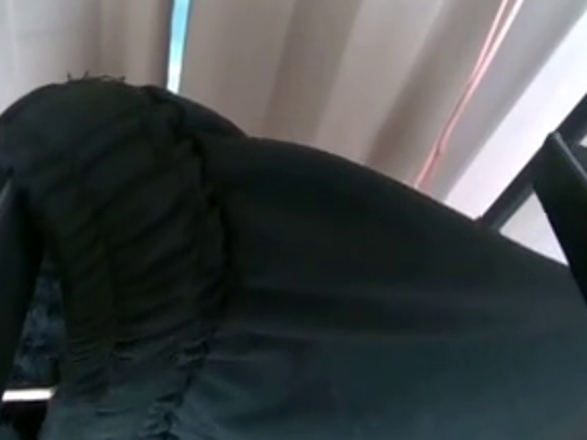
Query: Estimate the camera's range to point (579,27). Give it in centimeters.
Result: I'd say 58.9 cm.
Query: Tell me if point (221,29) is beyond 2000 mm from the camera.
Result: no
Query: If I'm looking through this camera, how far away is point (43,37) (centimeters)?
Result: Point (43,37) sits about 84.5 cm away.
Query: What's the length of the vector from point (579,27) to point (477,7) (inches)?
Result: About 3.8 in.
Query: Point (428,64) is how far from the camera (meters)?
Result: Close to 0.741 m.
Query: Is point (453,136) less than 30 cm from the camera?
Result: no
